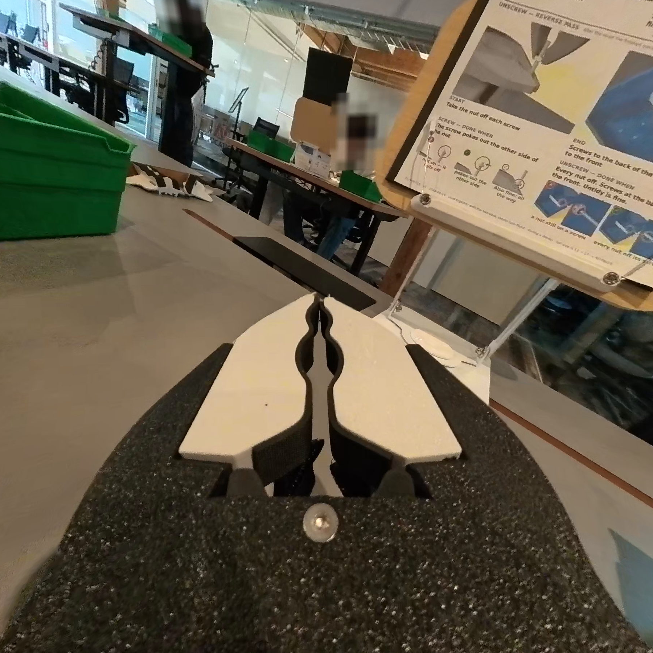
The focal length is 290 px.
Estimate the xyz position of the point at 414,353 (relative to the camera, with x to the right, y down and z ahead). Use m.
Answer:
(0.028, 0.008, 0.092)

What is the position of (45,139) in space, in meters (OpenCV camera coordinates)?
(-0.232, -0.154, 0.235)

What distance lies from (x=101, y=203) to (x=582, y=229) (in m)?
0.496

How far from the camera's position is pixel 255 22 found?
4.030 m

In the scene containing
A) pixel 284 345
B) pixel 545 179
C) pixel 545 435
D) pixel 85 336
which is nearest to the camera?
pixel 284 345

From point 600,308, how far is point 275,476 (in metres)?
4.058

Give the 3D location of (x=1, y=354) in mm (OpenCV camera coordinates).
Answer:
(-191, 16, 169)

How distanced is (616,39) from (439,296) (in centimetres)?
354.3

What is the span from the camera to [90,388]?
0.172m

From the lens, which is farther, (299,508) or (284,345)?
(284,345)

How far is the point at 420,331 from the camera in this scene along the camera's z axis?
0.418 metres

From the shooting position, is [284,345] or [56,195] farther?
[56,195]

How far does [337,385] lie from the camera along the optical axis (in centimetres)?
8.0

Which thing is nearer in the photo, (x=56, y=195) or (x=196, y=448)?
(x=196, y=448)

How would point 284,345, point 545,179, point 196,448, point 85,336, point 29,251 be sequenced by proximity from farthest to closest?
point 545,179 > point 29,251 > point 85,336 > point 284,345 > point 196,448

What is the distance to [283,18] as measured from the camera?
13.230 feet

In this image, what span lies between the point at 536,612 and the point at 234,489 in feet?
0.161

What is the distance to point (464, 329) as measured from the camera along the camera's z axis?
9.328 ft

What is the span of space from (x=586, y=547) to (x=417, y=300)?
117.16 inches

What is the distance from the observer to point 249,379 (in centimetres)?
8.2

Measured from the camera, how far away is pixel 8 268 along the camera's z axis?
0.752ft

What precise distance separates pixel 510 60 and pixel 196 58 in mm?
3592

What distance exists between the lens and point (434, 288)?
12.137 ft
